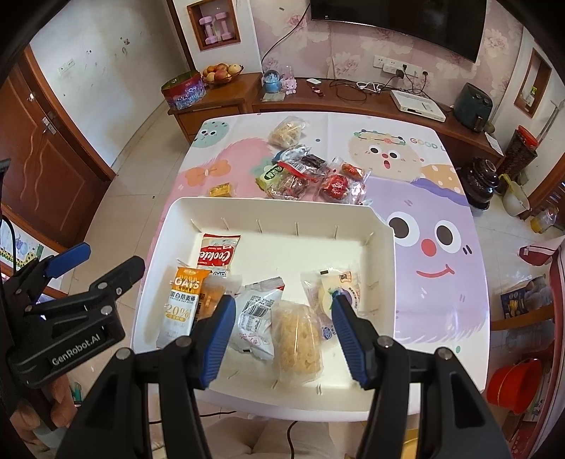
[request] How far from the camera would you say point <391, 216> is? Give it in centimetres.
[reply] Somewhere near 34.1 centimetres.
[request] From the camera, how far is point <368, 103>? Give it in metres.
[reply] 0.972 metres or so.
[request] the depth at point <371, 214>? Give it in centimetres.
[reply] I'd estimate 26.4 centimetres.
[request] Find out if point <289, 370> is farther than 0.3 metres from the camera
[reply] no
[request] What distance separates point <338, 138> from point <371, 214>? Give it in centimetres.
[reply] 25.9 centimetres
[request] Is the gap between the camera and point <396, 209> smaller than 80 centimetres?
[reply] yes
